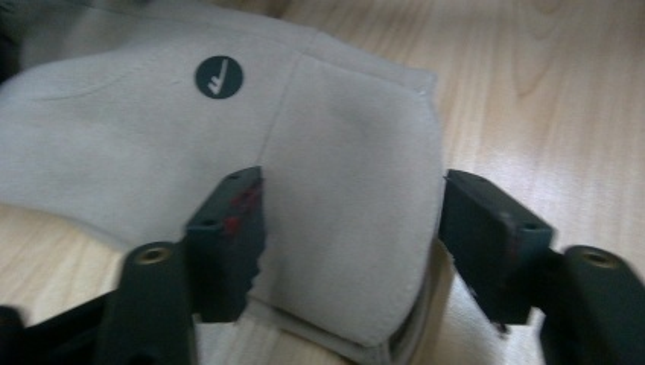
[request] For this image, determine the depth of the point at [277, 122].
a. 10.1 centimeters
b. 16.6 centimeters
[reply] a
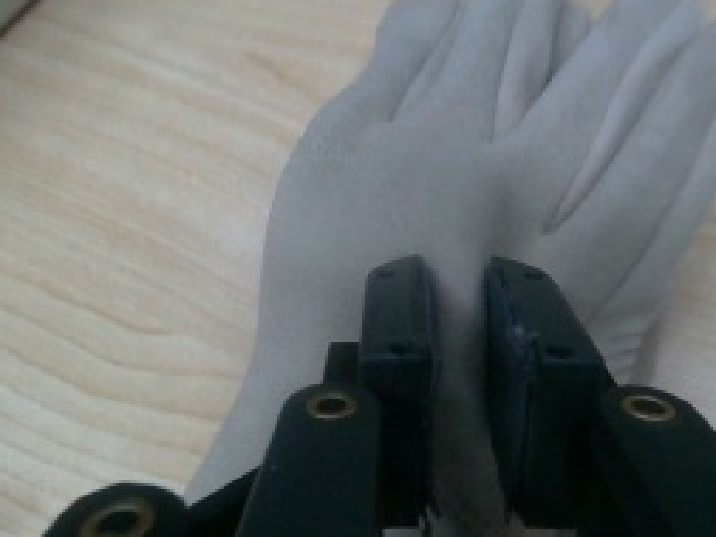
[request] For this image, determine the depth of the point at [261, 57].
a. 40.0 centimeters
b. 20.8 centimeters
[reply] b
